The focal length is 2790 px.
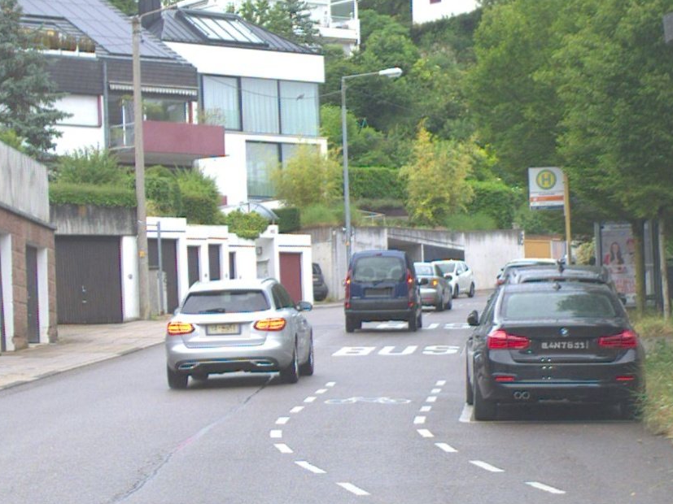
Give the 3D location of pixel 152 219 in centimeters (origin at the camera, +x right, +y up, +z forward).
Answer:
(-489, 86, 7407)

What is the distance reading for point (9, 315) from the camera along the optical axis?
5161cm

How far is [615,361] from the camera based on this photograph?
28.7m

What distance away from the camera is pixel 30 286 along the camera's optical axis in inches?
2185

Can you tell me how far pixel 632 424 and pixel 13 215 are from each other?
26.2 metres

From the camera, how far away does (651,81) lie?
3078 cm

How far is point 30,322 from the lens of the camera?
55382mm

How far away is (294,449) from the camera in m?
25.5

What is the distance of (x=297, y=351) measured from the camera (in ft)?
121

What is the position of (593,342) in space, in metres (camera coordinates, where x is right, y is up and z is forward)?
(2.63, -0.92, 28.57)

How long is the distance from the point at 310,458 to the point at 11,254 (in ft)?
94.3

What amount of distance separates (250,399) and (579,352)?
6868 millimetres

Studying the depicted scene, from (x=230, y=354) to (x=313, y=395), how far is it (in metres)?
2.51

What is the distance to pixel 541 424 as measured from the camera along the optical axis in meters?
28.8

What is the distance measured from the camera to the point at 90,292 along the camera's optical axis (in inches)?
2874

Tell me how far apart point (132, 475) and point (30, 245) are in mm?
32784

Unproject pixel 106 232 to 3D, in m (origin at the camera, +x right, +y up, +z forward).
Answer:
(-6.06, 0.52, 73.15)
